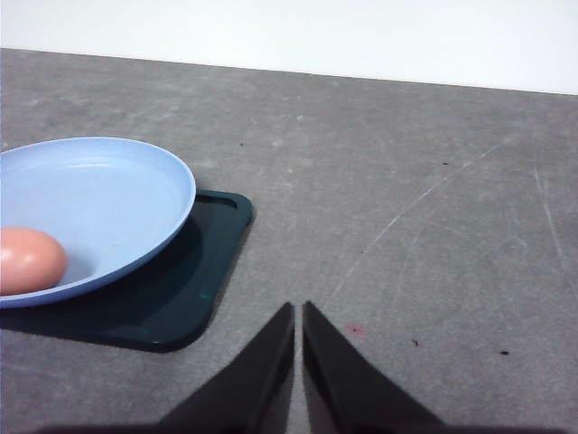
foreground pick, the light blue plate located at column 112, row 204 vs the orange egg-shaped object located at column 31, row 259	orange egg-shaped object
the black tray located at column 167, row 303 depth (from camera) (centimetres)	26
